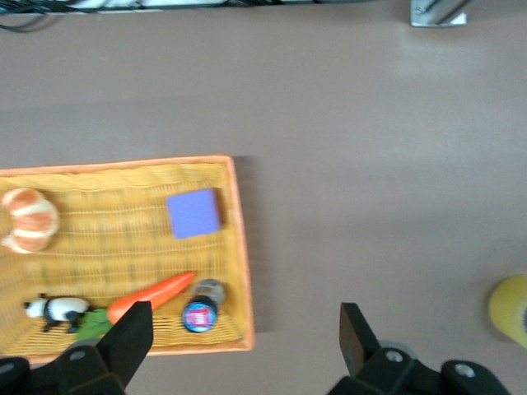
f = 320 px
Prompt: need width of the purple block
[cm] Spell it out.
Response: Seven centimetres

Prompt: How far is the croissant seen at (x=28, y=221) to the small bottle seen at (x=201, y=309)? [cm] Spell it out.
Response: Twenty-eight centimetres

